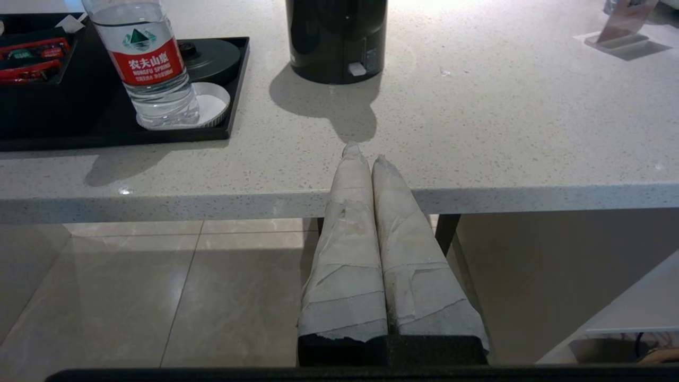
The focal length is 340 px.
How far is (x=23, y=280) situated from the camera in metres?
1.12

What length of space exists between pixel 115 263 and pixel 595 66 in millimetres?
1470

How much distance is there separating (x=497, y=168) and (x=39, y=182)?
1.365 ft

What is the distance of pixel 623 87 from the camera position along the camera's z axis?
39.4 centimetres

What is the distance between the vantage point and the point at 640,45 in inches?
18.15

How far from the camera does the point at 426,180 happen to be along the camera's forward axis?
295 millimetres

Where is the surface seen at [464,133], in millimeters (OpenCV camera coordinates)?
(121, -57, 340)

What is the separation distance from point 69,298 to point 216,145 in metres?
1.22

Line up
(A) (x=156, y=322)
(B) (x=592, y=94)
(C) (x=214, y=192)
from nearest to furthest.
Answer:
(C) (x=214, y=192) < (B) (x=592, y=94) < (A) (x=156, y=322)

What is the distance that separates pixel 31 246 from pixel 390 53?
136.9cm

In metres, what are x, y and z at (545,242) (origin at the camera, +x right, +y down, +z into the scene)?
(0.428, 0.109, 0.717)

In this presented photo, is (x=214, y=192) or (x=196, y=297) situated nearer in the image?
(x=214, y=192)

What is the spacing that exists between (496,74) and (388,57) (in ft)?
0.45

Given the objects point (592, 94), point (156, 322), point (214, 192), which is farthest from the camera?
point (156, 322)

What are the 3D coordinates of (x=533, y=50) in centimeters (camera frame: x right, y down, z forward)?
(26.0, -19.0, 46.0)

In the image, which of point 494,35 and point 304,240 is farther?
point 304,240

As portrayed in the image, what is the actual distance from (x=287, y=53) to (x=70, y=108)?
0.857 feet

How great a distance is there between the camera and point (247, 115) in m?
0.37

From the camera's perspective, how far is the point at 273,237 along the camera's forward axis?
4.318 feet

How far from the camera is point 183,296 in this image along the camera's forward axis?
1.16m

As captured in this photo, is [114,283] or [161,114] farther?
[114,283]

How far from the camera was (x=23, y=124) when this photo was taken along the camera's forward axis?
13.36 inches

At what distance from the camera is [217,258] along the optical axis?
125.6cm
